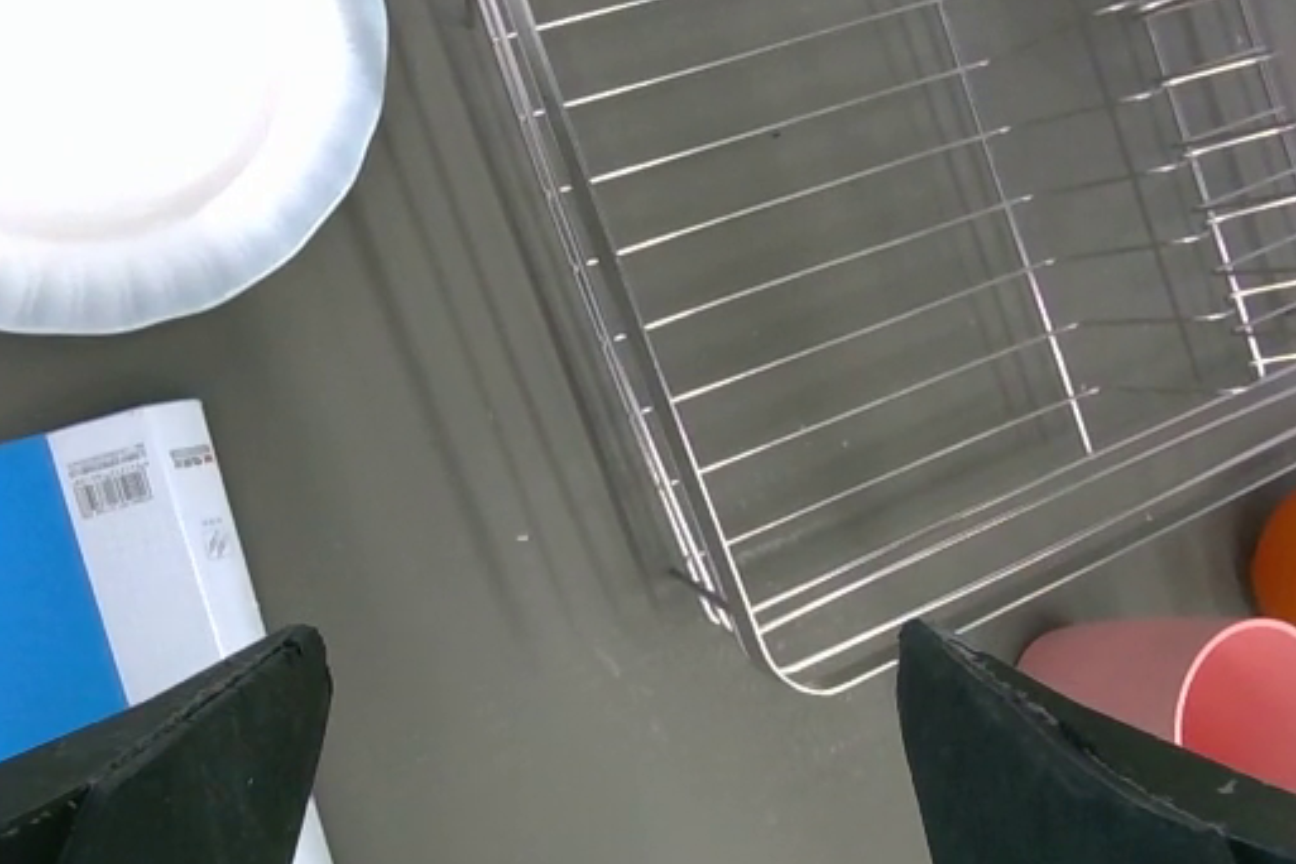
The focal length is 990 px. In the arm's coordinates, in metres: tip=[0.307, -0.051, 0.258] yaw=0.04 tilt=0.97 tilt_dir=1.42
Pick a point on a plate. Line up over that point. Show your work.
Plate: at (64, 122)
Where the gripper would land: (453, 619)
Error right in the image ≈ -0.137 m
Error up in the image ≈ 0.171 m
Image right, in the arm's axes = (cos(yaw), sin(yaw)) = (cos(0.04), sin(0.04)) = (0.999, 0.040)
Image up, in the arm's axes = (-sin(yaw), cos(yaw)) = (-0.040, 0.999)
Move = error right × image right + error up × image up = -0.137 × (0.999, 0.040) + 0.171 × (-0.040, 0.999) = (-0.144, 0.165) m
Target = tip + move = (0.307, -0.051) + (-0.144, 0.165) = (0.163, 0.114) m
Length of the move = √((-0.144)² + 0.165²) = 0.219 m
Already lined up (within 0.02 m)? 0.219 ≥ 0.02, so no
